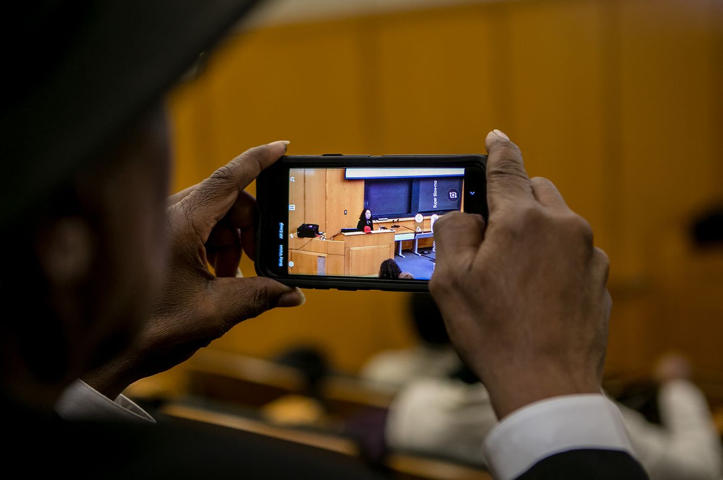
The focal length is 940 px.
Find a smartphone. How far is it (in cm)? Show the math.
Position in the image: (361, 216)
Edge pixels: (257, 238), (485, 193)
Apparent span = sqrt((485 - 257)^2 + (238 - 193)^2) = 232 px
Real span: about 13.8 cm
Depth = focal length * real span / apparent span = 940 * 13.8 / 232 = 55.9 cm
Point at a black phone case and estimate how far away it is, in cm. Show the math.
Position in the image: (341, 160)
Edge pixels: (257, 238), (484, 171)
Apparent span = sqrt((484 - 257)^2 + (238 - 171)^2) = 237 px
Real span: about 14.4 cm
Depth = focal length * real span / apparent span = 940 * 14.4 / 237 = 57.1 cm
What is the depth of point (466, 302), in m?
0.48
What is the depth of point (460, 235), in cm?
49.6
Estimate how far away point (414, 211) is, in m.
0.55
